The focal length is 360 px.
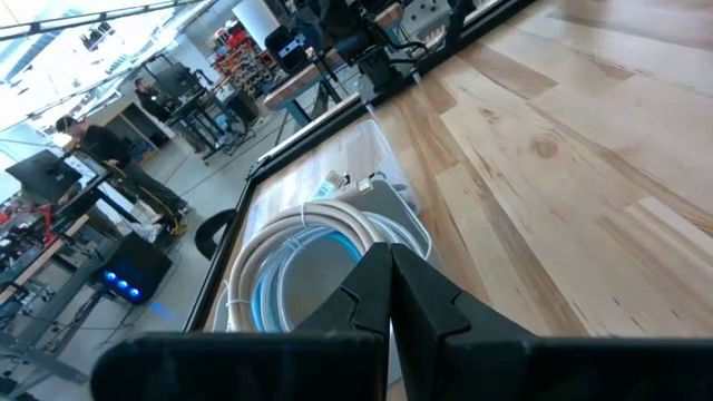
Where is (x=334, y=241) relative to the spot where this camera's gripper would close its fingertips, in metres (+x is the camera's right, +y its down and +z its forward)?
(-0.031, 0.012, 0.195)

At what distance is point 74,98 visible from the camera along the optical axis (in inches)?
179.30

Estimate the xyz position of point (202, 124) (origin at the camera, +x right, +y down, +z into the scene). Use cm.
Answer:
(-238.2, -120.8, 545.7)

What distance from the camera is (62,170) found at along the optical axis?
11.830 feet

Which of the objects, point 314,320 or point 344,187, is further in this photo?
point 344,187

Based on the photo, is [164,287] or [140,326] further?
[164,287]

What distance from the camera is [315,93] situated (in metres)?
2.190

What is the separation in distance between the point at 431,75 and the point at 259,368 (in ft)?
2.335

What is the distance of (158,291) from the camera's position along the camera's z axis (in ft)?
10.720

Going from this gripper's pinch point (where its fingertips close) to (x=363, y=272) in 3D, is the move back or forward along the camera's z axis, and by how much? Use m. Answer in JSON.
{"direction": "back", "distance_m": 0.026}

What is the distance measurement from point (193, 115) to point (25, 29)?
197.7 centimetres

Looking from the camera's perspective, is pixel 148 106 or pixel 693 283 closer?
pixel 693 283

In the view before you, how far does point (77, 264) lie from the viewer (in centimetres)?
330.3

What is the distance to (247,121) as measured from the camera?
5691 millimetres

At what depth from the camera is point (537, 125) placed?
1.266ft

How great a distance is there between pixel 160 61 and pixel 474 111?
570.1cm

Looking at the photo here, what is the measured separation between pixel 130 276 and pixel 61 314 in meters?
0.594

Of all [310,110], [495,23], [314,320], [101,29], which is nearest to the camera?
[314,320]

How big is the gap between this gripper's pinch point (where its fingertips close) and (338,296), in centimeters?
4.1

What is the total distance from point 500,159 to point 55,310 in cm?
366.2

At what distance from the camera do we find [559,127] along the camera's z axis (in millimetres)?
363

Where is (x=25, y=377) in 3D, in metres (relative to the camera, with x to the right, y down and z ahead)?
(-2.603, 1.351, 2.794)

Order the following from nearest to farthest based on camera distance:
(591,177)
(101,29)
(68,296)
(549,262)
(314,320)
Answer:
(314,320) → (549,262) → (591,177) → (68,296) → (101,29)

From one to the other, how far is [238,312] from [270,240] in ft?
0.193

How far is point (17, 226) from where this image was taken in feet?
10.522

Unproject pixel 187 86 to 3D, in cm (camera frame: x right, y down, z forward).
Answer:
(-248.5, -170.3, 520.1)

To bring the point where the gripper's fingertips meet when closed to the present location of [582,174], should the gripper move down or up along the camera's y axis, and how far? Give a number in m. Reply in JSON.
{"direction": "up", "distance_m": 0.044}
